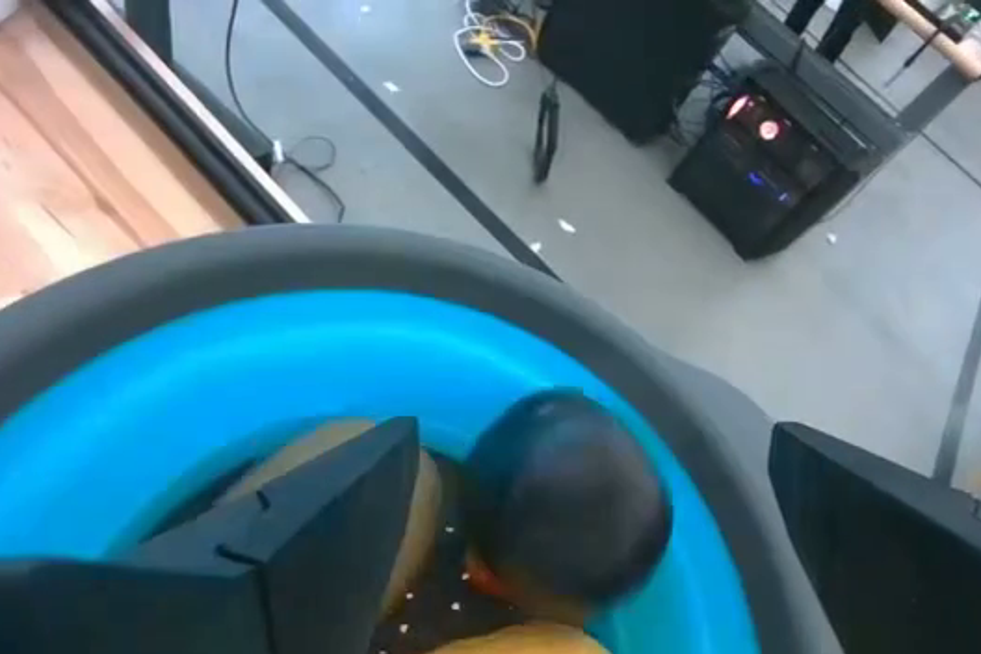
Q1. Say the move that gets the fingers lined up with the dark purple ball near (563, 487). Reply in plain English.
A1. 0.007 meters left and 0.033 meters down to line up with the dark purple ball near (563, 487).

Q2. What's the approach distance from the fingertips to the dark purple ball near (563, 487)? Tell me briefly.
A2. Roughly 0.033 meters ahead of the tips.

